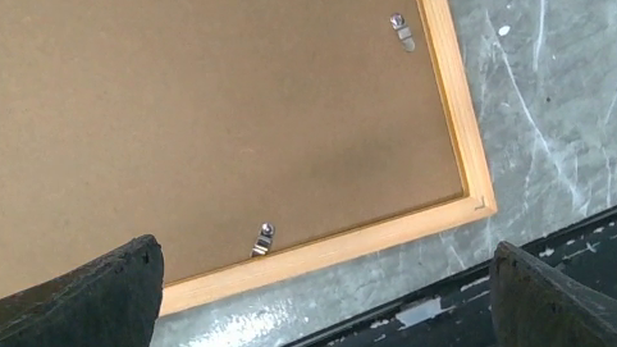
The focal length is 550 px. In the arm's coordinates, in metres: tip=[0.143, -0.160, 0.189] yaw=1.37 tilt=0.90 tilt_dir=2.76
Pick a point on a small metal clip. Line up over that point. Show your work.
Small metal clip: at (400, 27)
Going straight down, the gripper lands at: (269, 212)
Error right in the image: about 0.074 m
Error up in the image: about 0.109 m
Image right, in the arm's axes = (cos(yaw), sin(yaw)) = (cos(1.37), sin(1.37)) = (0.199, 0.980)
Image up, in the arm's axes = (-sin(yaw), cos(yaw)) = (-0.980, 0.199)
Move = error right * image right + error up * image up = 0.074 * (0.199, 0.980) + 0.109 * (-0.980, 0.199) = (-0.092, 0.094) m
Target = tip + move = (0.143, -0.160) + (-0.092, 0.094) = (0.051, -0.066) m
Length of the move = sqrt((-0.092)^2 + 0.094^2) = 0.132 m
Lined up already (within 0.02 m)? 0.132 >= 0.02, so no
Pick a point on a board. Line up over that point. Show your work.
Board: at (113, 68)
Going straight down, the gripper lands at: (269, 212)
Error right in the image: about -0.084 m
Error up in the image: about 0.078 m
Image right, in the arm's axes = (cos(yaw), sin(yaw)) = (cos(1.37), sin(1.37)) = (0.199, 0.980)
Image up, in the arm's axes = (-sin(yaw), cos(yaw)) = (-0.980, 0.199)
Move = error right * image right + error up * image up = -0.084 * (0.199, 0.980) + 0.078 * (-0.980, 0.199) = (-0.093, -0.067) m
Target = tip + move = (0.143, -0.160) + (-0.093, -0.067) = (0.050, -0.227) m
Length of the move = sqrt((-0.093)^2 + (-0.067)^2) = 0.115 m
Lined up already (within 0.02 m)? 0.115 >= 0.02, so no
